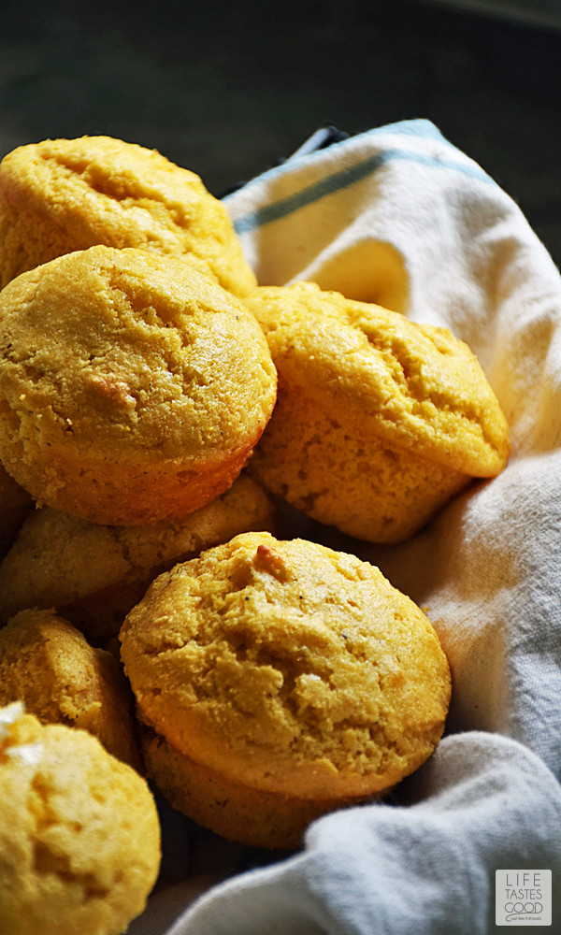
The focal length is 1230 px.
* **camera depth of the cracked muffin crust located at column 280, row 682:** 10.2 inches
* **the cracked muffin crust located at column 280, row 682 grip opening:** 2.8 inches
